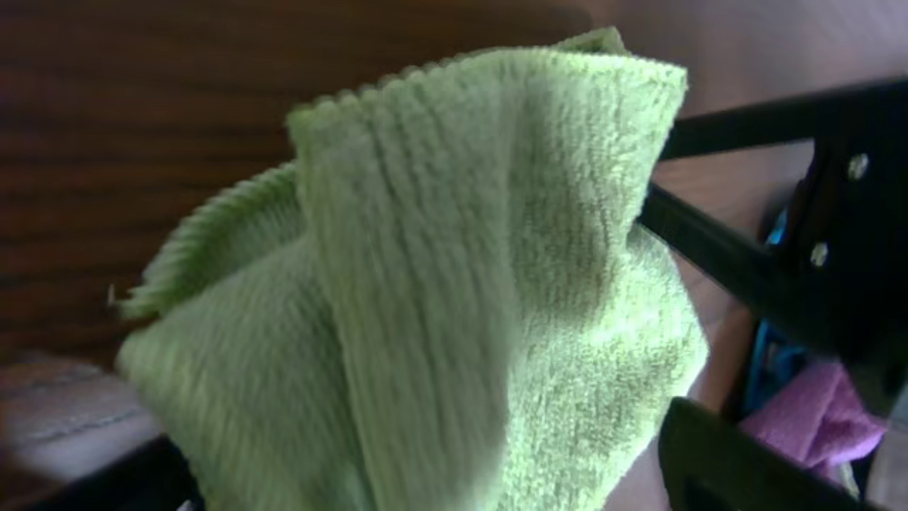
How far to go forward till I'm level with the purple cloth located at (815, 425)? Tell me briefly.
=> Approximately 13.5 centimeters.
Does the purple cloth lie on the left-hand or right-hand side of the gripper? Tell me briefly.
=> Right, as far as I can tell.
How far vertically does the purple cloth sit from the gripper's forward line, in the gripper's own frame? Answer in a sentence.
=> Offset is 14.3 centimeters down.
